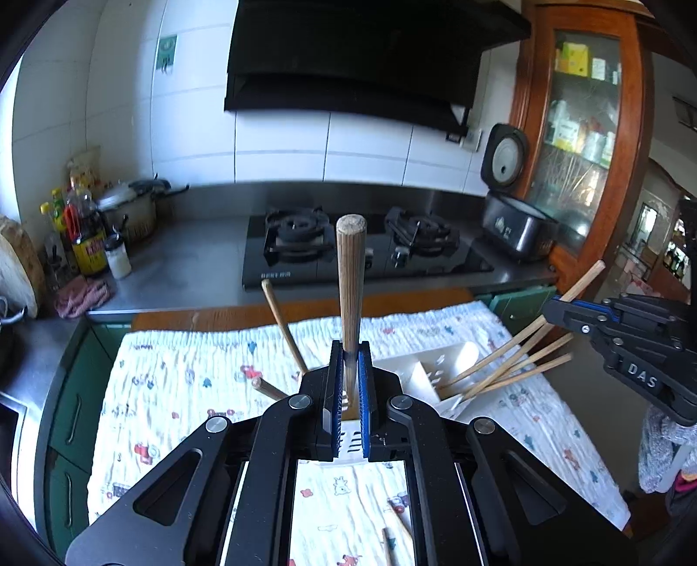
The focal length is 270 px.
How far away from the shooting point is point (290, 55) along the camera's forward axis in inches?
22.91

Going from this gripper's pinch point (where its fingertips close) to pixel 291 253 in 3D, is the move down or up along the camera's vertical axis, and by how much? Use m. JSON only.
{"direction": "up", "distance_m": 0.110}

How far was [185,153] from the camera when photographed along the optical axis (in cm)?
73.8

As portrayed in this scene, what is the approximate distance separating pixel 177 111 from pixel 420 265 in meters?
0.967

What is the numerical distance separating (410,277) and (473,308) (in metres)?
0.192

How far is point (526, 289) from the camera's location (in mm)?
802

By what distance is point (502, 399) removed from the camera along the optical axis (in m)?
0.376

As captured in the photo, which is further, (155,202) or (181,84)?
(155,202)

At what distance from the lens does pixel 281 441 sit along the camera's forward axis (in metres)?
0.061

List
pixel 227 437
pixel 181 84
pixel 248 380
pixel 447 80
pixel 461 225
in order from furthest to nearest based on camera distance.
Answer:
pixel 461 225 > pixel 447 80 > pixel 181 84 > pixel 248 380 > pixel 227 437

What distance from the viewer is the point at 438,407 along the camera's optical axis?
222mm

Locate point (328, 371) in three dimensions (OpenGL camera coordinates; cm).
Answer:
(-0.9, -3.5, -9.9)

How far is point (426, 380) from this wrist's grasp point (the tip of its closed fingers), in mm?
173

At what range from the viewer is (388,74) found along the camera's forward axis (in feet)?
2.262

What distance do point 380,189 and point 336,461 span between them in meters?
0.955

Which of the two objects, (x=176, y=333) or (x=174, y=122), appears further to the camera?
(x=174, y=122)

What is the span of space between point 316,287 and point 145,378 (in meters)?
0.418

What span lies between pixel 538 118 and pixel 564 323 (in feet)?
4.066

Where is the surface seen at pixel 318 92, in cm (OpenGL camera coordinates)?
(-10.9, 61.2, -71.2)

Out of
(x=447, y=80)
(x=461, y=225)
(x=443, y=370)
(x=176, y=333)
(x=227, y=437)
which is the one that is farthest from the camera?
(x=461, y=225)

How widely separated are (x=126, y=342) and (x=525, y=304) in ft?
3.724

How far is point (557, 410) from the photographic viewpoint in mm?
341

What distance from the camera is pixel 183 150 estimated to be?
2.390ft

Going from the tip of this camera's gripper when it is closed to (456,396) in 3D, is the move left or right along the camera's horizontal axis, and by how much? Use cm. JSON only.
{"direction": "right", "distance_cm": 10.0}

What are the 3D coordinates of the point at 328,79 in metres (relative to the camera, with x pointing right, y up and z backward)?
(-0.077, 0.660, -0.696)

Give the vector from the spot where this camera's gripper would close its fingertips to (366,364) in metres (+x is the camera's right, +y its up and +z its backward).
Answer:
(0.006, 0.002, 0.027)

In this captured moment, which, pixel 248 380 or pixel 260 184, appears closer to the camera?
pixel 248 380
